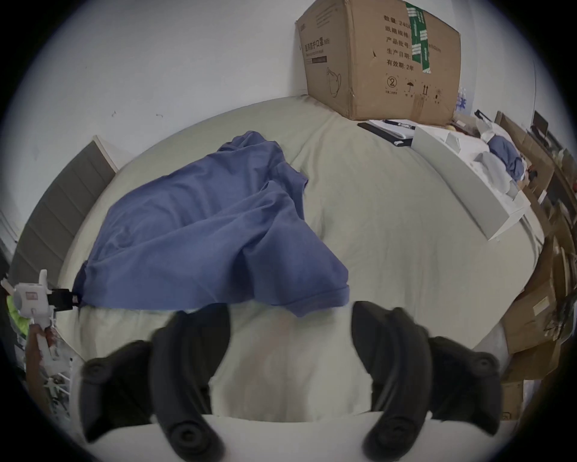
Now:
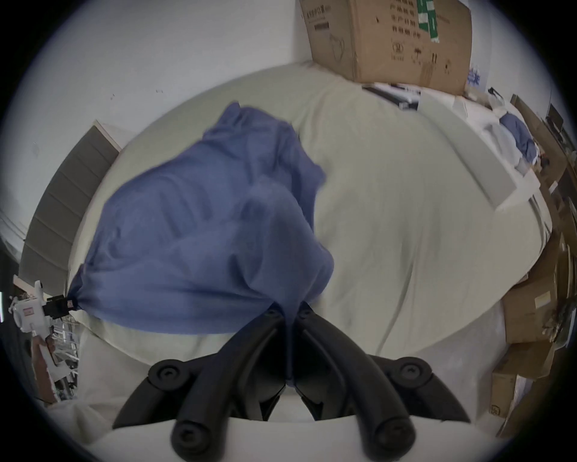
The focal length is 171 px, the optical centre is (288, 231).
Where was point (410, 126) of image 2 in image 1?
[406, 164]
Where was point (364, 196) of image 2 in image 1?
[366, 241]
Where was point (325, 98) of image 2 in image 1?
[324, 136]
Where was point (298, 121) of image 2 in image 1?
[300, 160]
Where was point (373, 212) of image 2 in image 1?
[375, 256]
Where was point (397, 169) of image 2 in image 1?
[395, 211]
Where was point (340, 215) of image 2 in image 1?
[345, 260]
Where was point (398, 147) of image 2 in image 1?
[395, 187]
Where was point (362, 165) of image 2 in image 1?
[363, 208]
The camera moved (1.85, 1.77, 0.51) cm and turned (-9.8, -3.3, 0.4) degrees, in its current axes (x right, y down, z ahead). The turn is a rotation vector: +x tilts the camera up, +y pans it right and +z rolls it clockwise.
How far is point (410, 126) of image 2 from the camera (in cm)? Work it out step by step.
In image 1: (406, 164)
Lens distortion: too large to triangulate
Depth by eye ~ 22.5 cm
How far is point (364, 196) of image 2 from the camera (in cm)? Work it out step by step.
In image 1: (366, 241)
Lens distortion: too large to triangulate
Depth by eye ~ 18.0 cm
